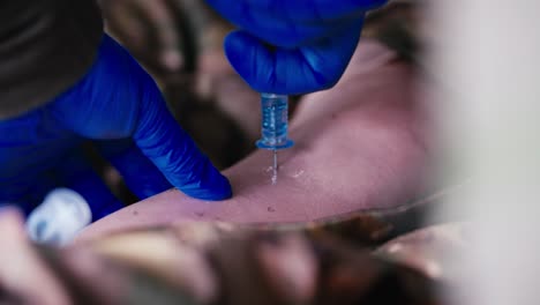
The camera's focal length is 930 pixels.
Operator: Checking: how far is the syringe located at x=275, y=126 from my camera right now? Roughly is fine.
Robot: 542 mm
